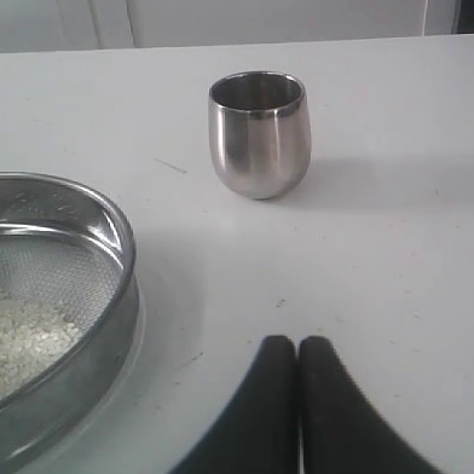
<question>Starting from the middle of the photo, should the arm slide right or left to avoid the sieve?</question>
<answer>right</answer>
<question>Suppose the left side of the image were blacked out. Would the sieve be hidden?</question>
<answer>yes</answer>
